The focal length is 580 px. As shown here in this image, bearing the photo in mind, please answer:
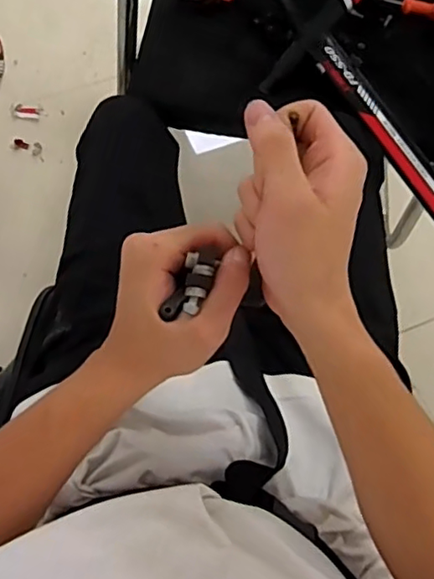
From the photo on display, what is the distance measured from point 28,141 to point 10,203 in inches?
6.31

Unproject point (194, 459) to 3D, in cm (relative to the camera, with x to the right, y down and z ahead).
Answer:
(-1.7, 11.8, 42.3)

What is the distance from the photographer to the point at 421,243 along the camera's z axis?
3.840 ft

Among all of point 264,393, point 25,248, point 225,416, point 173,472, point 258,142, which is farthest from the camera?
point 25,248

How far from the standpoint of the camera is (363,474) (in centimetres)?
37.2

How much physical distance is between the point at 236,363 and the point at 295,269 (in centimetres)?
24.4

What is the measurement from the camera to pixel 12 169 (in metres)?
1.20

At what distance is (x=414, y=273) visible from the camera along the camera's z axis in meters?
1.18

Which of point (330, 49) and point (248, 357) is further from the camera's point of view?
point (330, 49)

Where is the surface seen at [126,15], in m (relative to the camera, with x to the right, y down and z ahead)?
(-0.122, -0.368, 0.744)

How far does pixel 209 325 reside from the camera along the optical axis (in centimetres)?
33.1

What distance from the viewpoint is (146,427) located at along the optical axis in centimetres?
46.5

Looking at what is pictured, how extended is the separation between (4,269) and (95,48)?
0.59 m

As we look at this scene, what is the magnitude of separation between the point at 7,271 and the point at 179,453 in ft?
2.68

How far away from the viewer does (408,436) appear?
352 mm

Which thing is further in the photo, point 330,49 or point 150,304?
point 330,49

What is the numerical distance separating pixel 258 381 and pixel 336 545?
0.14 metres

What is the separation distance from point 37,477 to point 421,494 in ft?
0.74

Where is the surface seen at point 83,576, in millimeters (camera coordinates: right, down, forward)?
(-76, 160, 341)

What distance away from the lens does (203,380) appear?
52.0 centimetres

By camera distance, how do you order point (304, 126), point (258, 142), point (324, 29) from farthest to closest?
point (324, 29) > point (304, 126) > point (258, 142)

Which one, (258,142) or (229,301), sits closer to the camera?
(258,142)

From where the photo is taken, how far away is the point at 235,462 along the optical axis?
0.43 metres
